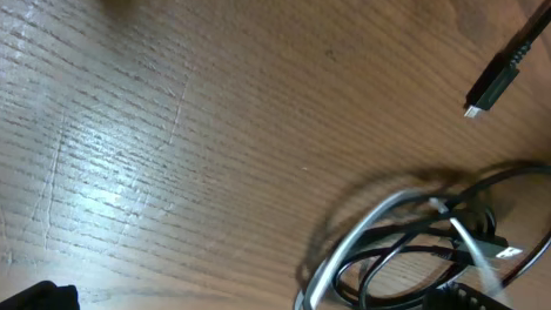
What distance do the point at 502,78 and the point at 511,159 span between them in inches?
2.28

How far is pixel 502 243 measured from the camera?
246mm

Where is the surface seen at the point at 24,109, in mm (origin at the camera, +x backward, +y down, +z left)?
(-131, -16, 90)

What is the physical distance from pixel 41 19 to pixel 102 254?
4.34 inches

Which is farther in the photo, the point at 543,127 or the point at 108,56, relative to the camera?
the point at 543,127

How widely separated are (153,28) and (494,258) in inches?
10.38

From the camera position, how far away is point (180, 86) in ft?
0.465

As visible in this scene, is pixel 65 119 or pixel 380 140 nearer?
pixel 65 119

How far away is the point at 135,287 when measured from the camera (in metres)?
0.197

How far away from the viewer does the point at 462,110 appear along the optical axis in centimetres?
18.5

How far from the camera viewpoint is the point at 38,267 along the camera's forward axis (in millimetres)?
173

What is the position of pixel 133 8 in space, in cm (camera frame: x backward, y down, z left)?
(-12.3, -4.8, 4.6)

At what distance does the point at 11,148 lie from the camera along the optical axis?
0.451 feet

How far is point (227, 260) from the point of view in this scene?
0.203 m

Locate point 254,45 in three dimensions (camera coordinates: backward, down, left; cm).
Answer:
(-14.1, -4.0, 0.8)

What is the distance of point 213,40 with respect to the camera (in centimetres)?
13.6

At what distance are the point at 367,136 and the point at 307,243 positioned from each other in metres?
0.071

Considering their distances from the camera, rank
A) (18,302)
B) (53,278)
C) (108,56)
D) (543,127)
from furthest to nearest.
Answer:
(543,127) > (53,278) > (108,56) > (18,302)

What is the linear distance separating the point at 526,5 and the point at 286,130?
10.9 centimetres

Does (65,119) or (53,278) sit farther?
(53,278)

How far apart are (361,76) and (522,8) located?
0.070 meters

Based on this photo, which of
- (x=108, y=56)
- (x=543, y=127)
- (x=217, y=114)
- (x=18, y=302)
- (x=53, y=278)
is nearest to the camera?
(x=18, y=302)

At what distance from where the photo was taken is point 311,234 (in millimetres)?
208
